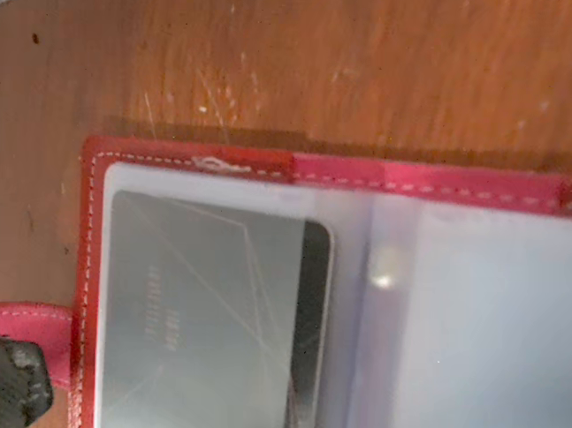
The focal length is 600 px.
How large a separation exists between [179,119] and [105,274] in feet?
0.116

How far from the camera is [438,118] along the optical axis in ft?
0.318

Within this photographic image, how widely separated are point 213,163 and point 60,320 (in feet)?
0.204

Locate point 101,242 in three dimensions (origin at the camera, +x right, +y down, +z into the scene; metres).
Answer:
(-0.046, 0.007, 0.141)

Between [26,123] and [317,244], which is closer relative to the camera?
[317,244]

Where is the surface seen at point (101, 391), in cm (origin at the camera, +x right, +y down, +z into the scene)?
(-4.3, 3.8, 12.9)

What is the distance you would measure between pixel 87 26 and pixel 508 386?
120mm

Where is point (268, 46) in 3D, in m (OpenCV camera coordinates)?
(-0.004, -0.029, 0.115)

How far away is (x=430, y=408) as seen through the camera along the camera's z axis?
8.8 centimetres

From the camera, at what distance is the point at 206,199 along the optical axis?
110mm

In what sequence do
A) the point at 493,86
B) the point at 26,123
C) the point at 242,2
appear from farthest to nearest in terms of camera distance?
the point at 26,123
the point at 242,2
the point at 493,86

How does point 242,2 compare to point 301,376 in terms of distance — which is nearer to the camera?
point 301,376

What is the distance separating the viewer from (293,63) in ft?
0.367

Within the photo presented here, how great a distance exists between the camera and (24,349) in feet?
0.414

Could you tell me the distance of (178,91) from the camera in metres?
0.128

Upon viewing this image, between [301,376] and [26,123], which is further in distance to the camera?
[26,123]

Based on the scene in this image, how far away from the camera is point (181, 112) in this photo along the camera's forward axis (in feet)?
0.420

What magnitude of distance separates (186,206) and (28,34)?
0.276 ft

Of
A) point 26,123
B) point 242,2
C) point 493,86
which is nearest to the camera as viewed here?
point 493,86

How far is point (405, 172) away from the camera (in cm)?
9.9

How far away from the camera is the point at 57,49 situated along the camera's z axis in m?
0.154

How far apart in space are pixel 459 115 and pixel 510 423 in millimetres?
42

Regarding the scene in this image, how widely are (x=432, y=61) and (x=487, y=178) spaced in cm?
1.9
